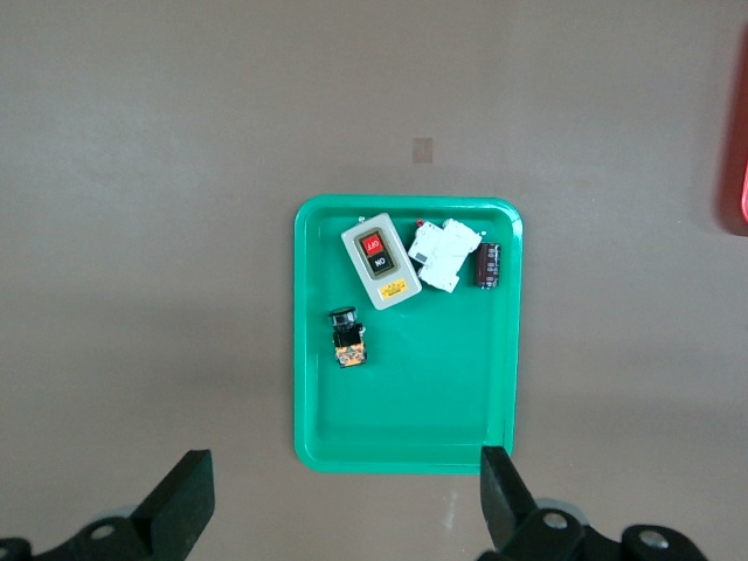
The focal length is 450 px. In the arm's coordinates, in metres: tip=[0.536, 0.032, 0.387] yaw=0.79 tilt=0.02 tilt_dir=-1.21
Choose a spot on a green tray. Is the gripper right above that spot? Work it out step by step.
Green tray: pixel (429, 397)
Where the gripper would land: (372, 302)
Gap right in the picture ≈ 0.068 m
Gap up in the picture ≈ -0.121 m
Picture right, in the arm's axes = (cos(yaw), sin(yaw)) = (cos(0.79), sin(0.79)) = (0.704, 0.710)
Picture up, in the arm's axes = (-sin(yaw), cos(yaw)) = (-0.710, 0.704)
Move = gap right × picture right + gap up × picture up = 0.068 × (0.704, 0.710) + (-0.121) × (-0.710, 0.704) = (0.134, -0.037) m
Target = tip + move = (0.536, 0.032) + (0.134, -0.037) = (0.670, -0.005) m
Length of the move = √(0.134² + (-0.037)²) = 0.139 m
Lined up (within 0.02 m)? 0.139 ≥ 0.02, so no
